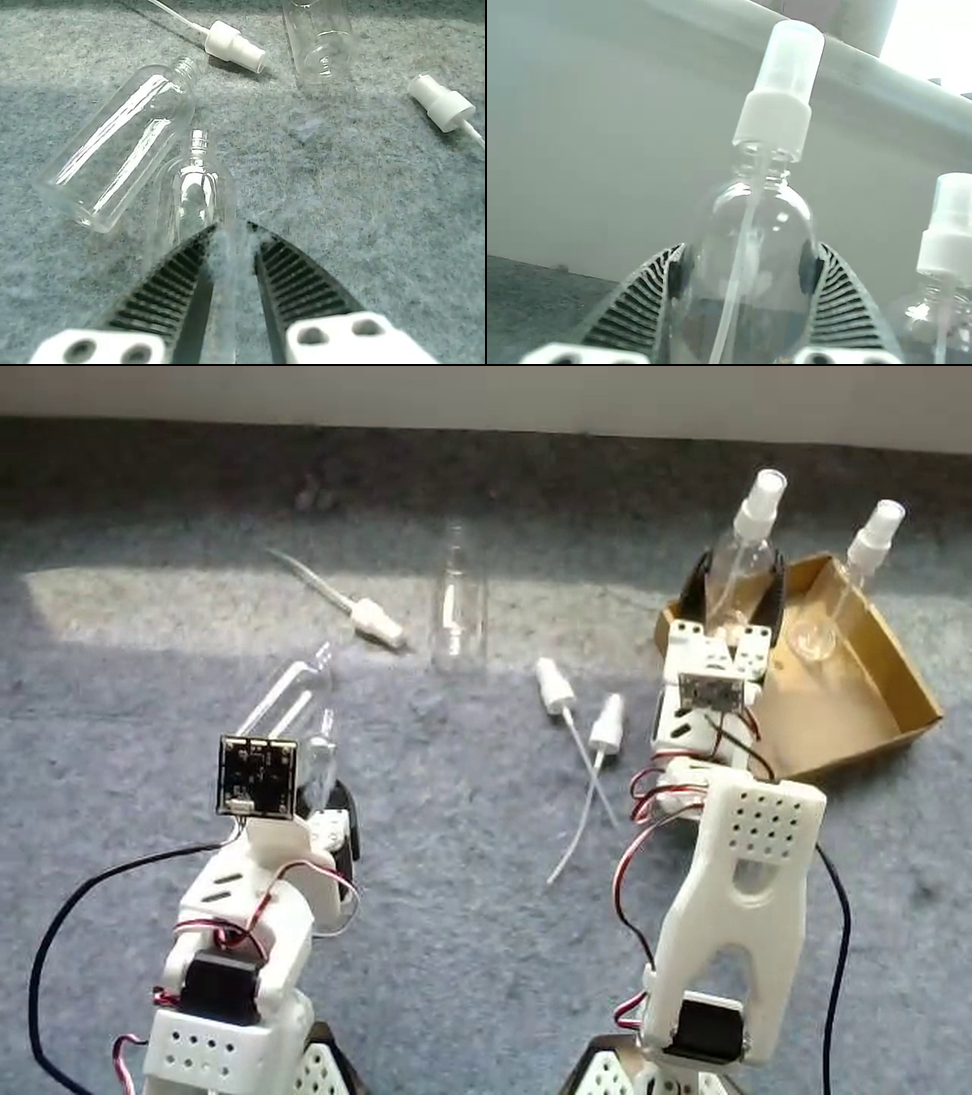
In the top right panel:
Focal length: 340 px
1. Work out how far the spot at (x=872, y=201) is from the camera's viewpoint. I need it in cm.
50.6 cm.
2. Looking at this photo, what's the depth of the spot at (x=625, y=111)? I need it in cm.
The spot at (x=625, y=111) sits about 42.1 cm away.
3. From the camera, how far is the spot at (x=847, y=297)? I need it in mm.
I'd estimate 99 mm.
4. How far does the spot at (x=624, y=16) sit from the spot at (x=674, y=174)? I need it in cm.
Roughly 19.4 cm.
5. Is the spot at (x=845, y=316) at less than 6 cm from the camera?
No.
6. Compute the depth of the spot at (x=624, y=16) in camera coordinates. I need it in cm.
39.9 cm from the camera.
